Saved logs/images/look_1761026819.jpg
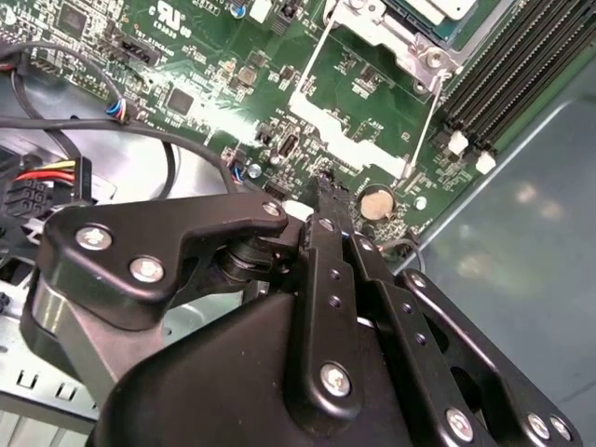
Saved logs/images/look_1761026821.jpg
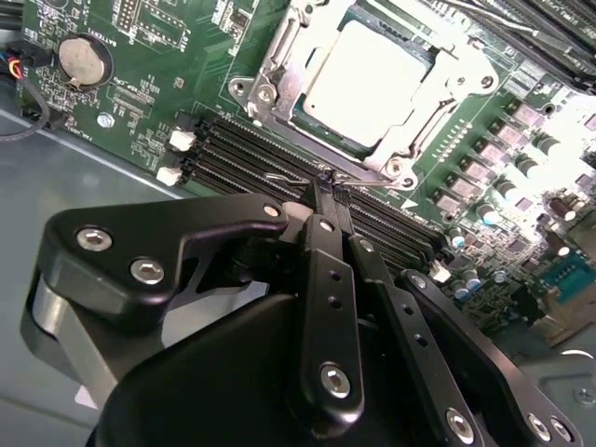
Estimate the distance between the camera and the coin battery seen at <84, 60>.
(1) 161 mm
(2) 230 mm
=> 1
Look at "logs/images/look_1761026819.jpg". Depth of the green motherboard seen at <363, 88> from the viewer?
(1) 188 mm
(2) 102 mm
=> 1
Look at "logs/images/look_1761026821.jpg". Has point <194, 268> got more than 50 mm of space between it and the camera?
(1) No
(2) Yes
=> 2
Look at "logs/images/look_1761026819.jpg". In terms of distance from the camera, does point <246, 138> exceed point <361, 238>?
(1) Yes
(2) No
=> 1
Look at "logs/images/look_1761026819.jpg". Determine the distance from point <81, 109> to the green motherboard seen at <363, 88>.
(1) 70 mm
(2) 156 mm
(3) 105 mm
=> 2
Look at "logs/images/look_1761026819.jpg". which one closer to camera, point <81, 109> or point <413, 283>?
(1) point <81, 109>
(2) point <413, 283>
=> 2
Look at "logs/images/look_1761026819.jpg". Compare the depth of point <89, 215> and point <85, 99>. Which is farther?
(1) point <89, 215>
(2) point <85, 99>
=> 2
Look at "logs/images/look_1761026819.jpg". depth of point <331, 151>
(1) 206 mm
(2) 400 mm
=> 1
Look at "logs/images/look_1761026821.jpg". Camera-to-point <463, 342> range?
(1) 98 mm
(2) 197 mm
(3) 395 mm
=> 1
